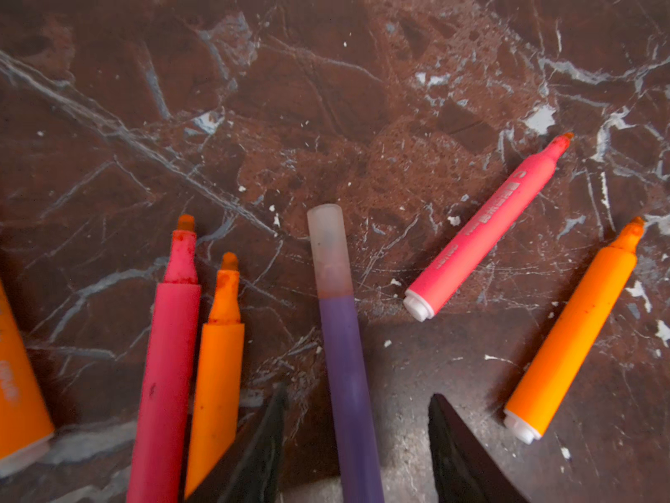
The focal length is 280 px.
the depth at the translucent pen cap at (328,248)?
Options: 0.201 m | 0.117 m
0.117 m

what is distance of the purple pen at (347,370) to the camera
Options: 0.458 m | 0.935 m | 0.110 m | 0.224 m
0.110 m

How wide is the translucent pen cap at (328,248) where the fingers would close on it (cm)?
1.5 cm

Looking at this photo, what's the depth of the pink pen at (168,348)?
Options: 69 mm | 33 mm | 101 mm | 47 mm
101 mm

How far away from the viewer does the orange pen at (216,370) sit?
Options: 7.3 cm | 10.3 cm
10.3 cm

